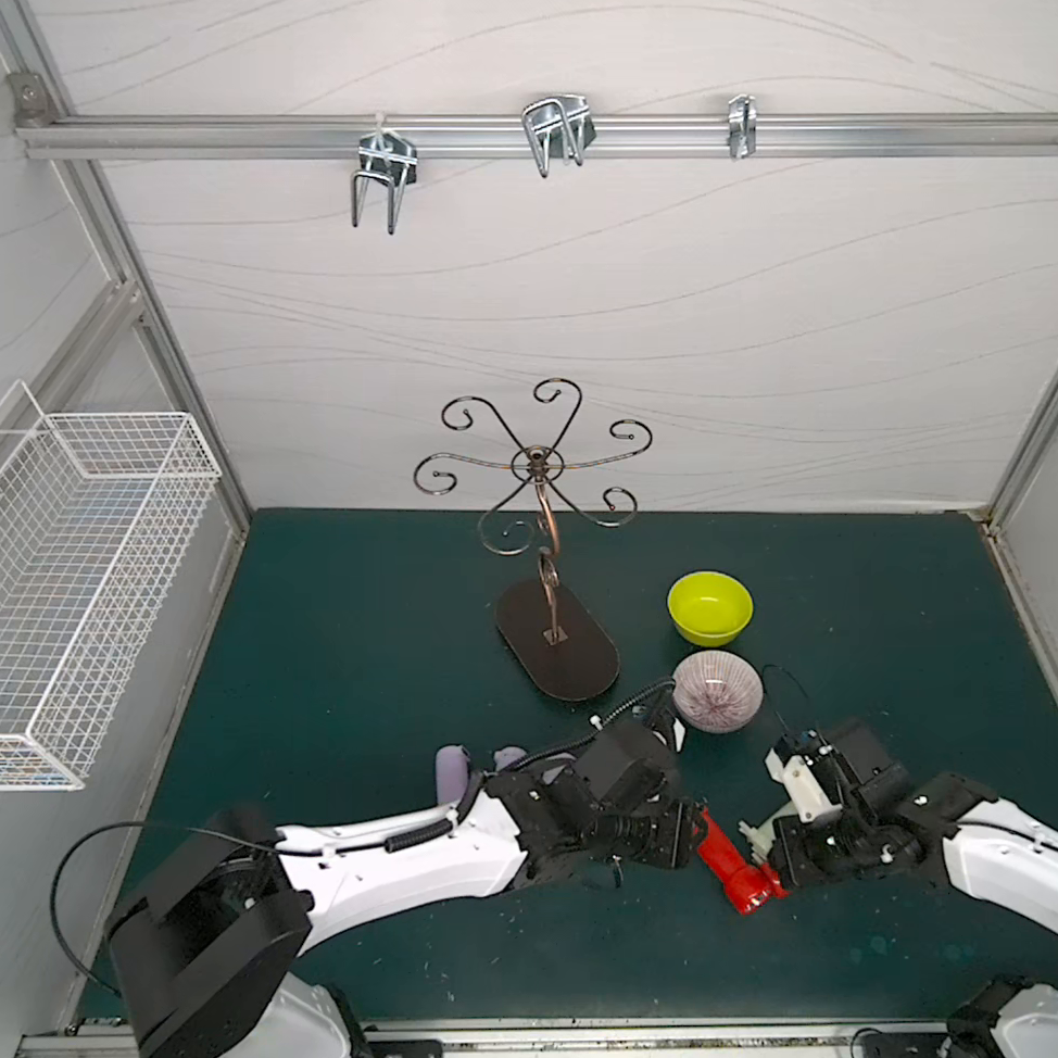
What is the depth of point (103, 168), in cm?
86.5
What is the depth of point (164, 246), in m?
0.930
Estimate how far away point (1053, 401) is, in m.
1.092
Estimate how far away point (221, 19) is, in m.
0.775
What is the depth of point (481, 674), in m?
1.050
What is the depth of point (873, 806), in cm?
66.8
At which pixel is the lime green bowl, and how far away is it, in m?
(709, 608), 1.101 m
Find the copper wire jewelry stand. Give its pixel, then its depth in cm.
(537, 461), 83.8 cm
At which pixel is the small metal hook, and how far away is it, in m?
(742, 135), 0.794 m
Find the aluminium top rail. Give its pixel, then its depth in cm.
(35, 136), 78.4 cm
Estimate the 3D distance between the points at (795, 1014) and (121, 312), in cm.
105.4
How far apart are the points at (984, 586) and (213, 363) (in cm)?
112.1
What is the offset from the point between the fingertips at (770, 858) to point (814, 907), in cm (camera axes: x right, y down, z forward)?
4.7, 5.2, -0.1
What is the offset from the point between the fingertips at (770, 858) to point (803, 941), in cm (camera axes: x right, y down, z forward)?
3.3, 8.6, -0.8
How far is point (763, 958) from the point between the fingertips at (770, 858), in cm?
10.0
